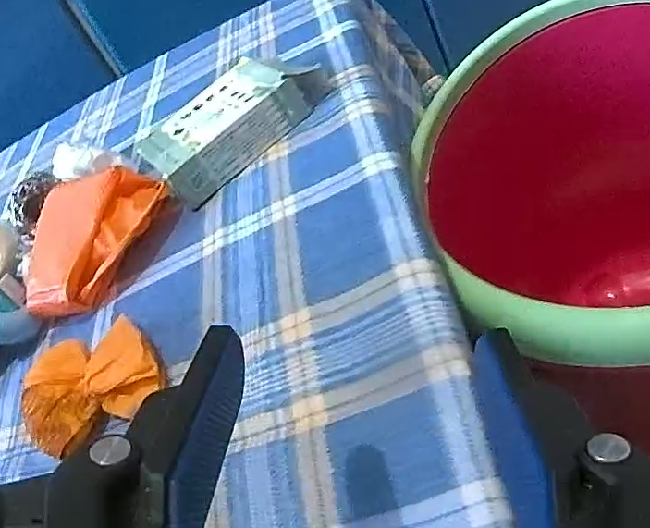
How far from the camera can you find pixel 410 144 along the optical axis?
0.293 meters

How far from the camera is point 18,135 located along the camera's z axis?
2.255 feet

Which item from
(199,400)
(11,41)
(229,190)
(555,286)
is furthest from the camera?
(11,41)

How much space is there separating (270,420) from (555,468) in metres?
0.125

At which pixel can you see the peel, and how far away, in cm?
(91, 384), 22.0 cm

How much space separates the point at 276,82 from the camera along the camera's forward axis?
286 millimetres

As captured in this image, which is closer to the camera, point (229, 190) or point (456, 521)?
point (456, 521)

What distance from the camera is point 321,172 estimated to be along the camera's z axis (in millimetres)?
261

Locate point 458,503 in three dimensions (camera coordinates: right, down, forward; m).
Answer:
(0.035, 0.066, 0.142)

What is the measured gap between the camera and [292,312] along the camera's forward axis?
214mm

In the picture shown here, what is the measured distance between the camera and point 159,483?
0.255 ft

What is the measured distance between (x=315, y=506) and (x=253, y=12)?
408 mm

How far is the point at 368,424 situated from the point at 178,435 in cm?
9.4

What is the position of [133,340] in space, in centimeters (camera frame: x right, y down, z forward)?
(-8.0, 3.3, 22.7)

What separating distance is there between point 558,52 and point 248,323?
251mm

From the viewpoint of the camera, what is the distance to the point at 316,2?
40.1cm

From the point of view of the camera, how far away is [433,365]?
0.173 metres

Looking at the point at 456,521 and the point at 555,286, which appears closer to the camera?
the point at 456,521
